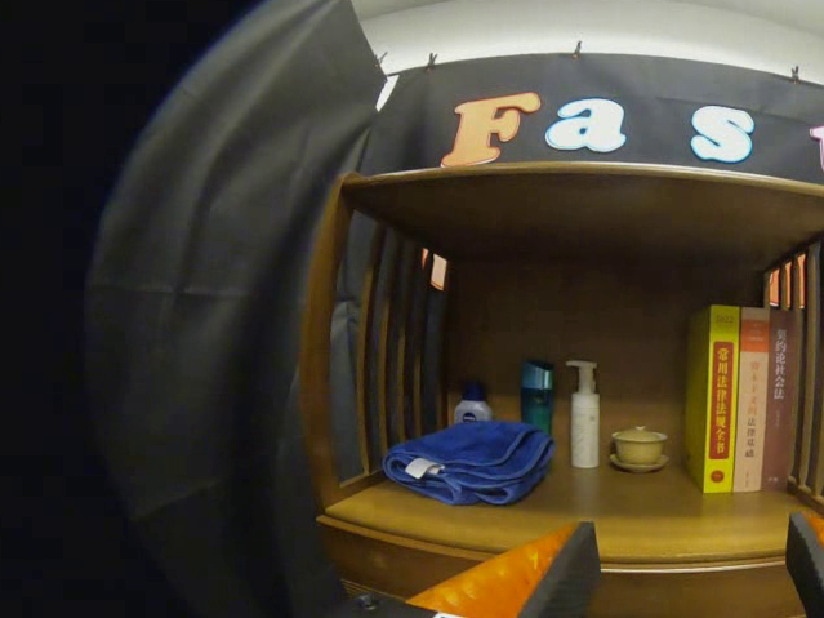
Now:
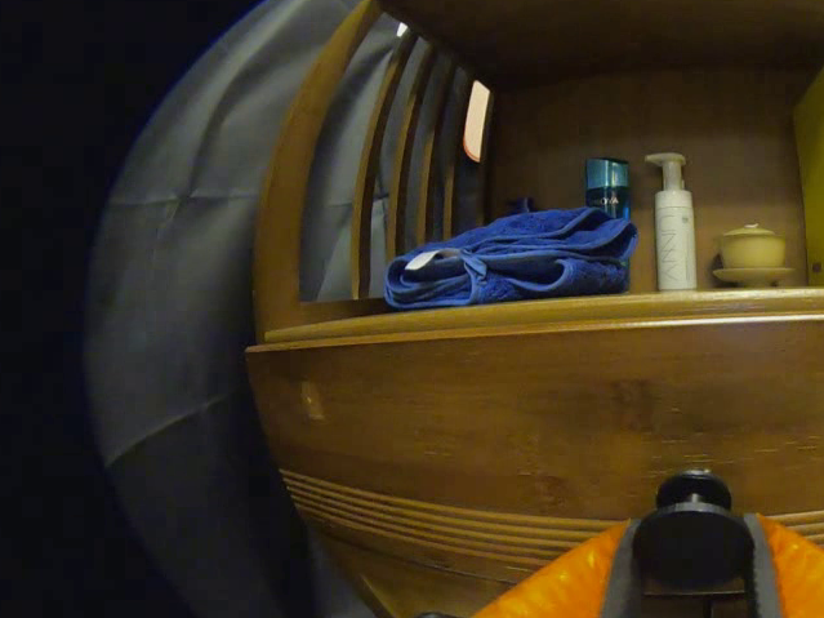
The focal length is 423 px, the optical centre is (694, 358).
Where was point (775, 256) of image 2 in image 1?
[653, 455]
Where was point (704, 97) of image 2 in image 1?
[622, 295]
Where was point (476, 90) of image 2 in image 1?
[436, 262]
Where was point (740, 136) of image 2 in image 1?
[645, 335]
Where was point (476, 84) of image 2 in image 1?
[436, 257]
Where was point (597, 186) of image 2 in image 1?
[530, 387]
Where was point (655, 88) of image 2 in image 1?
[584, 281]
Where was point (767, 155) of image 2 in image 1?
[664, 354]
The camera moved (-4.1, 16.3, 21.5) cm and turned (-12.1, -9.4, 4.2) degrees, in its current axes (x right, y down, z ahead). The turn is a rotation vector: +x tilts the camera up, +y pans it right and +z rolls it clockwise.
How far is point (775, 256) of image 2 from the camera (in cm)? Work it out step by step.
Match in image 1: (653, 455)
Lens distortion: too large to triangulate
Estimated depth ≈ 46.5 cm
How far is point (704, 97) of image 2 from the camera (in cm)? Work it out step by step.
Match in image 1: (622, 295)
Lens distortion: too large to triangulate
Estimated depth ≈ 52.4 cm
